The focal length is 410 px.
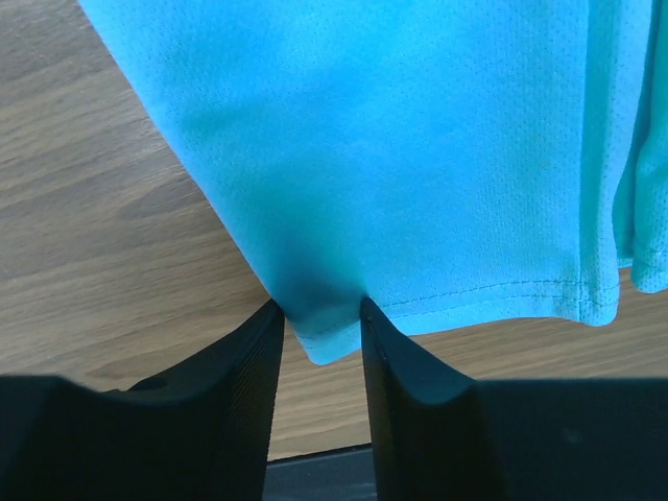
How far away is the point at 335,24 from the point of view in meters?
0.083

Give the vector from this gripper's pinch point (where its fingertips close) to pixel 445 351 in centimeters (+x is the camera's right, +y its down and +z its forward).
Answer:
(5.3, 2.3, 2.8)

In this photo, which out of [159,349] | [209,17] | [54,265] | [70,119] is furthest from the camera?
[159,349]

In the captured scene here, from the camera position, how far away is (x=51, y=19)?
0.087 m

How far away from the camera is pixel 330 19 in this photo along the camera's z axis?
0.082 meters

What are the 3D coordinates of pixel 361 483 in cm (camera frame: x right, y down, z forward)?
(1.7, 15.3, 27.2)

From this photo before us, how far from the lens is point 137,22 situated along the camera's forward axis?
0.264 feet

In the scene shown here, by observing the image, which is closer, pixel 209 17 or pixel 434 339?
pixel 209 17

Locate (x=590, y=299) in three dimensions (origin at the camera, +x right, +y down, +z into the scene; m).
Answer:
(0.081, 0.014, 0.129)

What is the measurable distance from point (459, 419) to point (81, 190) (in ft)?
0.389

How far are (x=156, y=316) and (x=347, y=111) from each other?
0.347 feet

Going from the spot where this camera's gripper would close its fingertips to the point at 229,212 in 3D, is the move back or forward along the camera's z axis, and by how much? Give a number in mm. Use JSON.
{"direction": "back", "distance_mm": 35}

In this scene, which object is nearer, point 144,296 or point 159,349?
point 144,296

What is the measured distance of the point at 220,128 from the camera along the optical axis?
97mm

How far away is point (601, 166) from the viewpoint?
0.103m

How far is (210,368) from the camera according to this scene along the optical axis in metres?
0.084

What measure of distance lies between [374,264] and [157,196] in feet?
0.224

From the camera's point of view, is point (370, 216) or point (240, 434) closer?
point (240, 434)

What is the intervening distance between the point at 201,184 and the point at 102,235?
4.3 cm

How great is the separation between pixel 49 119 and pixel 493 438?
12.0cm

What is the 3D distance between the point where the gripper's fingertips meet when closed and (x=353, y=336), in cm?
1.7

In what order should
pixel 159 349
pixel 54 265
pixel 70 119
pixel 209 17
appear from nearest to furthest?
1. pixel 209 17
2. pixel 70 119
3. pixel 54 265
4. pixel 159 349

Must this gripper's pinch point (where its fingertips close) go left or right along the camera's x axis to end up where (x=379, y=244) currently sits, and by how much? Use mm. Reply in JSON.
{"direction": "right", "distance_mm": 19}

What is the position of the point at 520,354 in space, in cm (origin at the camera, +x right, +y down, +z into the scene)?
(8.2, 4.4, 18.2)

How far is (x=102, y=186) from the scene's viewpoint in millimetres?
115

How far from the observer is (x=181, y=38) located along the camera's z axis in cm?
8.3
